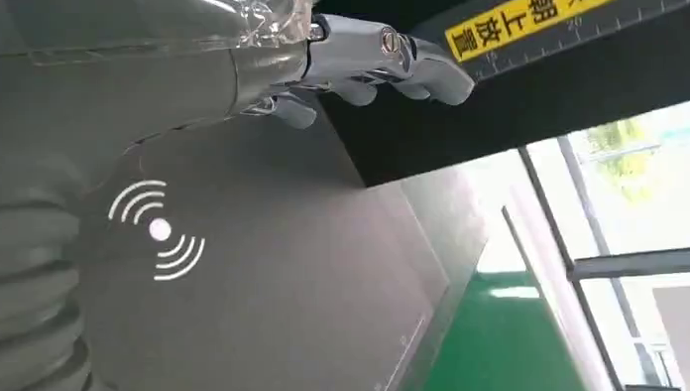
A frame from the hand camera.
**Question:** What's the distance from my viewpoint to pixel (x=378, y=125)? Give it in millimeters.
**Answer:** 318 mm.

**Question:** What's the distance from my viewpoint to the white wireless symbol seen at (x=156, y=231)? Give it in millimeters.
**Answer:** 222 mm.

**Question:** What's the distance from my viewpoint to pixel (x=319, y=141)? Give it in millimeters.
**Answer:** 328 mm.

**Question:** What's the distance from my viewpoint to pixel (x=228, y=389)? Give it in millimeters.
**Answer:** 231 mm.

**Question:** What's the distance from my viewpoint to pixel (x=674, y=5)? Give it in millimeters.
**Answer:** 193 mm.

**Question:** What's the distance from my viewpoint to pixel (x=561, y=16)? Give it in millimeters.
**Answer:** 220 mm.

